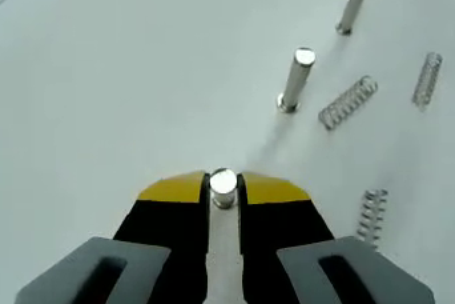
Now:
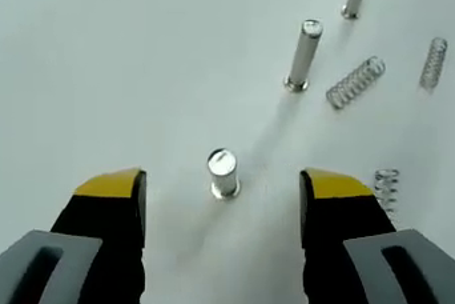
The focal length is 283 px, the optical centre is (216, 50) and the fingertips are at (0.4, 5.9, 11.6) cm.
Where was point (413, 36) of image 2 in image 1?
[406, 50]
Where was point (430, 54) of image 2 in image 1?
[424, 69]
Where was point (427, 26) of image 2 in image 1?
[422, 40]
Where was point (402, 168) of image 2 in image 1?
[391, 188]
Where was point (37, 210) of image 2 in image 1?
[41, 219]
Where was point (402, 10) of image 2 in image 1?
[397, 24]
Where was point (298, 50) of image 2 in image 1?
[290, 75]
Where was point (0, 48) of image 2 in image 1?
out of view
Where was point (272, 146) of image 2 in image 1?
[265, 166]
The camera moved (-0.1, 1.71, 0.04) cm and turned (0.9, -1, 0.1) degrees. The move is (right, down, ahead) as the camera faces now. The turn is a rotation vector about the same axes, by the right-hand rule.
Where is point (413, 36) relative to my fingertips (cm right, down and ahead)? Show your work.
In image 1: (406, 50)
Lens distortion: too large to triangulate
Depth by eye: about 21.1 cm
Right of the camera: about 17.8 cm
Down from the camera: about -1.3 cm
From the fingertips = (right, down, depth) - fingertips = (17.8, -1.3, 21.1) - (0.4, 5.9, 11.6) = (17.4, -7.2, 9.5) cm
Is that point where the fingertips would close? no
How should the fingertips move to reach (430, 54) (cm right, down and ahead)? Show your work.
In image 1: (424, 69)
Lens distortion: too large to triangulate
Depth by eye: about 18.8 cm
Right of the camera: about 18.0 cm
Down from the camera: about 0.3 cm
From the fingertips = (right, down, depth) - fingertips = (18.0, 0.3, 18.8) - (0.4, 5.9, 11.6) = (17.6, -5.6, 7.2) cm
Is that point where the fingertips would close? no
